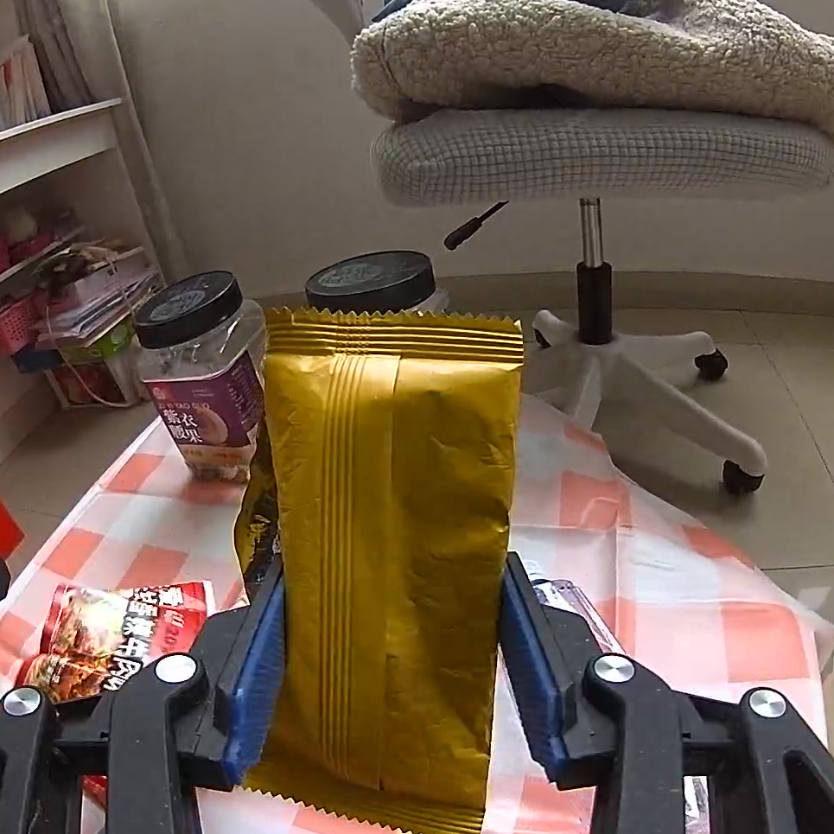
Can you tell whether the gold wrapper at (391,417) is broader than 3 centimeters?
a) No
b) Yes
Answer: b)
